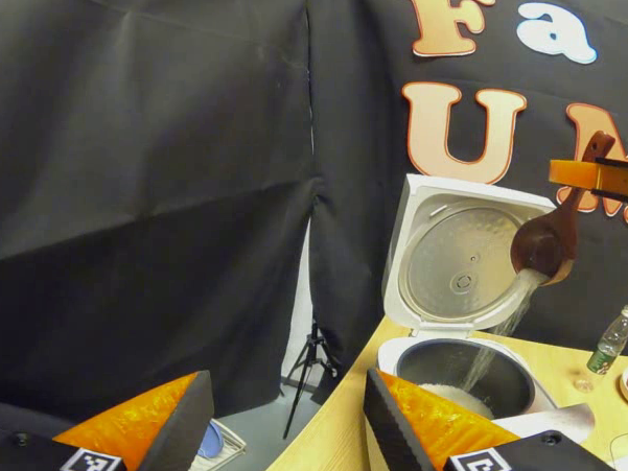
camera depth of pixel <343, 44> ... 933 mm.
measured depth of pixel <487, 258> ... 448 mm.
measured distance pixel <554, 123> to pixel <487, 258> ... 567 mm.
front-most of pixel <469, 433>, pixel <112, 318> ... Pixel <469, 433>.
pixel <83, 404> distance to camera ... 434 mm.
